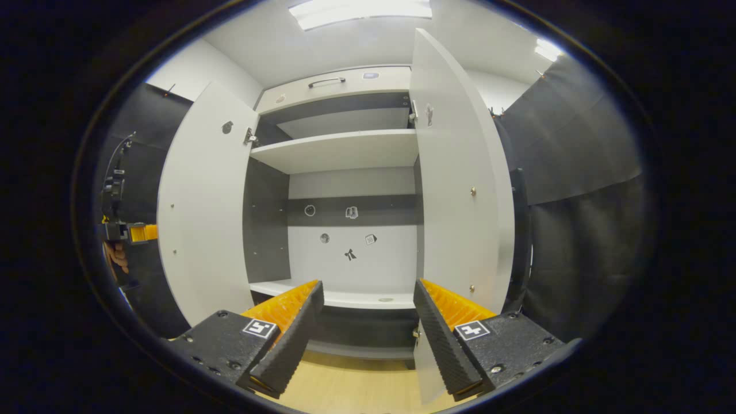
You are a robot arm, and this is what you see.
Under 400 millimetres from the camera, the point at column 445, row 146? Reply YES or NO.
YES
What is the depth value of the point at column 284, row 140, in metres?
around 0.61 metres
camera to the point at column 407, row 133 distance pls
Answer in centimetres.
around 36 centimetres
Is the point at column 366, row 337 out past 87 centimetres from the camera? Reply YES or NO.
NO
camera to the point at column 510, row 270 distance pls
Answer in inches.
around 4 inches
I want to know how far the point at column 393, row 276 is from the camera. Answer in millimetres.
around 631 millimetres
